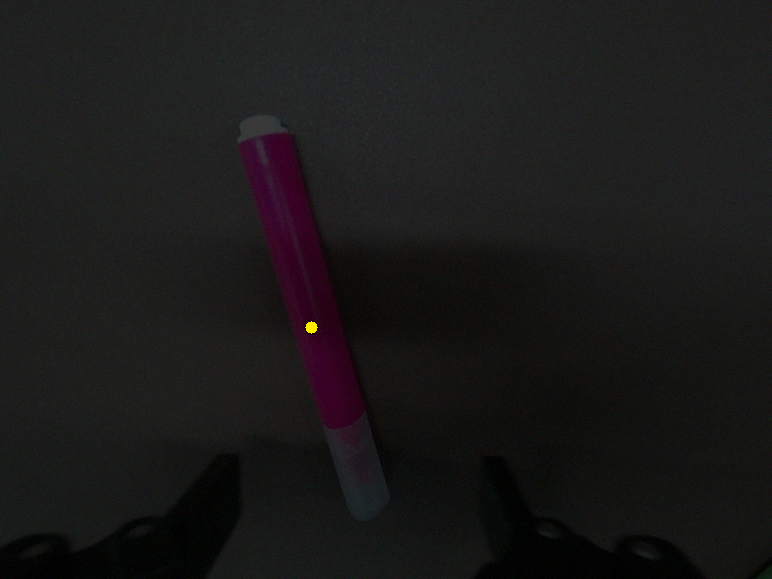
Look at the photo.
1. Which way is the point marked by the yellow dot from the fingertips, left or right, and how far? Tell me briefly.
0.014 metres to the left.
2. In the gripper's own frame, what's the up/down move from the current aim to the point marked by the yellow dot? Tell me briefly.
About 0.054 metres up.
